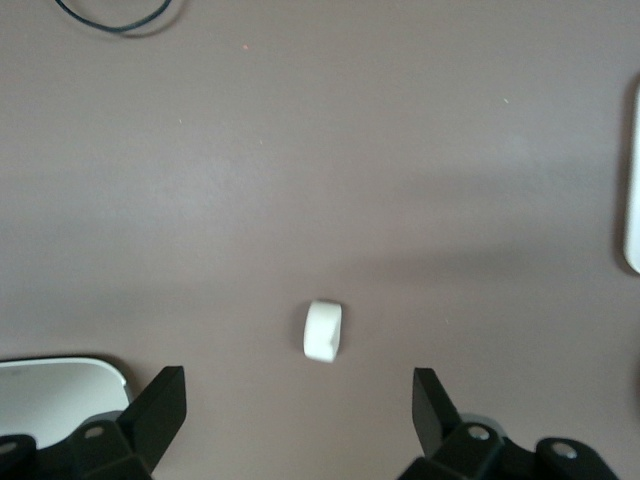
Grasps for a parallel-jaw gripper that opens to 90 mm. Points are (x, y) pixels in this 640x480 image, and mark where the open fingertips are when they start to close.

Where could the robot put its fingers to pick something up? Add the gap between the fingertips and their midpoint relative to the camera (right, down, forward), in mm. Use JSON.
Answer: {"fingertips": [[296, 328], [348, 333]], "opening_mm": 58, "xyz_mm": [-1, 97, 436]}

